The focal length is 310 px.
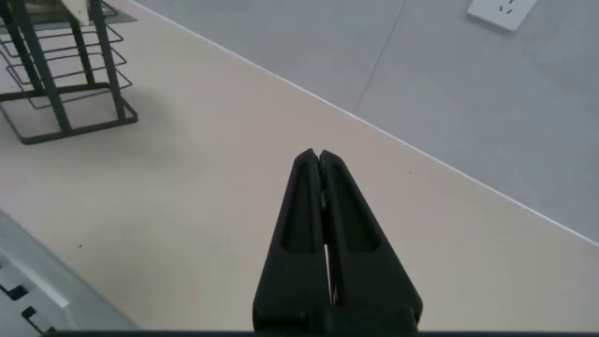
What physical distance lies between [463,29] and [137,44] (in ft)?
1.905

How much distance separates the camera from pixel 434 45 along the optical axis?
20.76 inches

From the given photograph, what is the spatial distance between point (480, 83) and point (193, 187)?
1.614 feet

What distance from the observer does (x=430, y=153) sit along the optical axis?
648mm

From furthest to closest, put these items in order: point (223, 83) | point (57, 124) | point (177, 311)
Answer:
point (223, 83) → point (57, 124) → point (177, 311)

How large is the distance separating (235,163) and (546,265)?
0.481 meters

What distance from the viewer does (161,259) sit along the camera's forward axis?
12.20 inches

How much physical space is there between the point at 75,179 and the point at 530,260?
2.028ft

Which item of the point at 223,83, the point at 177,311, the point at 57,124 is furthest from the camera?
the point at 223,83

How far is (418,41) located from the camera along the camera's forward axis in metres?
0.538

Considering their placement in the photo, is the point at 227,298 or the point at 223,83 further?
the point at 223,83

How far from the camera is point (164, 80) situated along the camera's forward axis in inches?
20.35

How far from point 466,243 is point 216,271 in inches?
13.74

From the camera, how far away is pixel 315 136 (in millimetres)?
515

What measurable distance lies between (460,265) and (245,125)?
36.7 cm

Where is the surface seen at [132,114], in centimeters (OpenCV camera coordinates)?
(-23.9, -7.7, 44.0)

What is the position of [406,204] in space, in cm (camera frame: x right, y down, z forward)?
(16.4, 5.5, 46.3)

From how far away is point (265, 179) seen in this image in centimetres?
41.8

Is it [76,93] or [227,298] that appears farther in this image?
[76,93]

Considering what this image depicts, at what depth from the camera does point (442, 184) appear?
0.520 meters

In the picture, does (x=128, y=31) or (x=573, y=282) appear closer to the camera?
(x=573, y=282)

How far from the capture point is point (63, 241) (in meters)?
0.300

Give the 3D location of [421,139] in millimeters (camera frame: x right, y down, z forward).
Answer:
(258, -61, 639)
